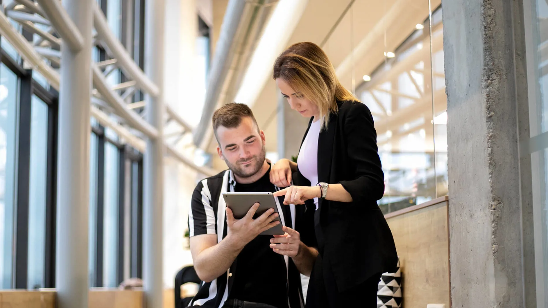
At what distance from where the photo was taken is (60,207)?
16.2ft

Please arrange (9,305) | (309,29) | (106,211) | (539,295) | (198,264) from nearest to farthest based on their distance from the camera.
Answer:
(539,295), (198,264), (9,305), (309,29), (106,211)

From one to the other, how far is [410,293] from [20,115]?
516cm

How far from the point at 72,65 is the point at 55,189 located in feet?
10.3

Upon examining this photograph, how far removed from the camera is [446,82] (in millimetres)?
2444

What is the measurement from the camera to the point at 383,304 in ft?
10.4

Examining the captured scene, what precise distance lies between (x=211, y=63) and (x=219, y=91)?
807 cm

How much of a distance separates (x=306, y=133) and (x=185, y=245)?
1031 cm

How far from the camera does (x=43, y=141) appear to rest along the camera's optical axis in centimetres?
746

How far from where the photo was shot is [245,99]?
30.1 ft

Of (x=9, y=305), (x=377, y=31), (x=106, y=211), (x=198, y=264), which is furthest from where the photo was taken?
(x=106, y=211)

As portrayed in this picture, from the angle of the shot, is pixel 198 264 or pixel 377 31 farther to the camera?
pixel 377 31

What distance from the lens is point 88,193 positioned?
16.7 ft

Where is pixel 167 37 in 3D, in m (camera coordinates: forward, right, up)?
(13.84, -2.67, 2.92)

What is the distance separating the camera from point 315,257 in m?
2.49

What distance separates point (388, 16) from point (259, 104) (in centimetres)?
503

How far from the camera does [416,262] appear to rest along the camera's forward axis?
9.55 feet

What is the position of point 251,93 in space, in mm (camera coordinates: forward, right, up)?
(8852, -361, 963)

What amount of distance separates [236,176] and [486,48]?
131 centimetres

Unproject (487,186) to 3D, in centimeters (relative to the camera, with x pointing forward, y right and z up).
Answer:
(207, 80, -12)

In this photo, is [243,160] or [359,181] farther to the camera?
[243,160]

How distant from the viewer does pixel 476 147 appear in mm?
2157

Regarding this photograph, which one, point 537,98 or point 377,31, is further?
point 377,31
